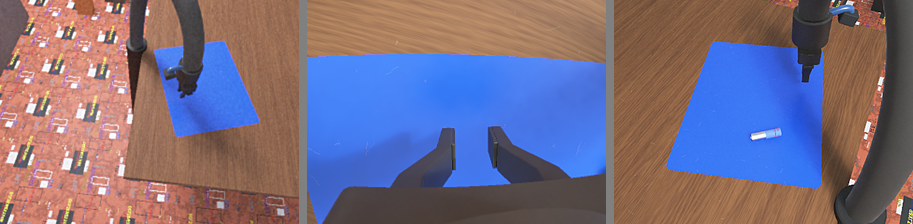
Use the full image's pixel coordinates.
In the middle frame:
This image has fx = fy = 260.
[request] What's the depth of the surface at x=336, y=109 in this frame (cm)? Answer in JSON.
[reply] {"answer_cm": 19.1}
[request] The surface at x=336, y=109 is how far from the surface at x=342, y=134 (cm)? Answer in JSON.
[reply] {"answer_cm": 2.1}
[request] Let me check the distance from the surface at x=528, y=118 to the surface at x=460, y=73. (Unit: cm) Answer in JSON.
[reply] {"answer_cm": 6.4}
